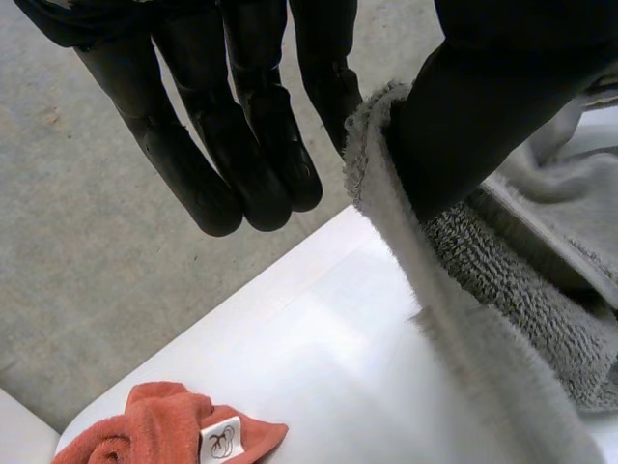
Query: Range to the spot at pixel 190,405? I need it in inches. Number only.
Result: 14.8
Query: What's the range from the camera to the white label at 222,441? I need it in inches. Number only.
Result: 13.3
Query: Depth reading at the spot at pixel 127,372? I need it in inches. Number only.
Result: 26.8
Query: How far away from the viewer does the spot at pixel 259,375 sit? I need it in inches. Number only.
Result: 18.3
Query: Measure the straight-line distance from the spot at pixel 175,213 to the white label at 222,441. I need it in inches. Number only.
Result: 16.8
